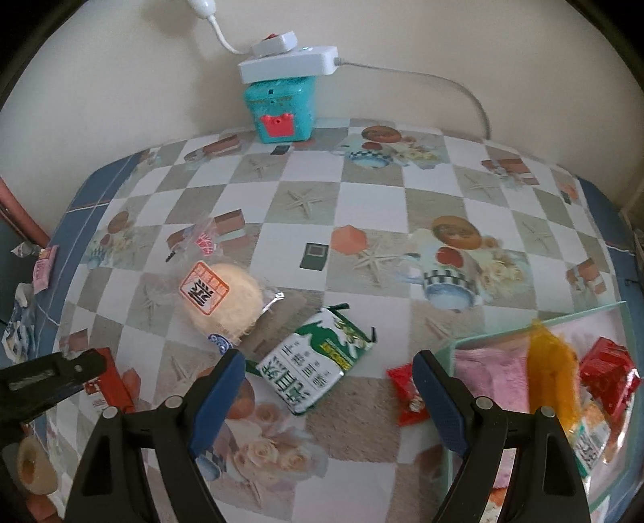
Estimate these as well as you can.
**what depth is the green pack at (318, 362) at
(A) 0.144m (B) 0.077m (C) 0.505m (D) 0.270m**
A

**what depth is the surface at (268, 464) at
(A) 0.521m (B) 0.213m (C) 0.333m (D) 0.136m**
D

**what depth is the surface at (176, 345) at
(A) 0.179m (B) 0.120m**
A

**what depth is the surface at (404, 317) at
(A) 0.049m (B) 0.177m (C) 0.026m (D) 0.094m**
B

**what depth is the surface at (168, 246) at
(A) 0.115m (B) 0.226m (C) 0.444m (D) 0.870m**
B

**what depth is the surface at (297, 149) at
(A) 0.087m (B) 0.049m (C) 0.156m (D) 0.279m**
D

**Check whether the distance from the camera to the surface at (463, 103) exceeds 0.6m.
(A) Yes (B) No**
B

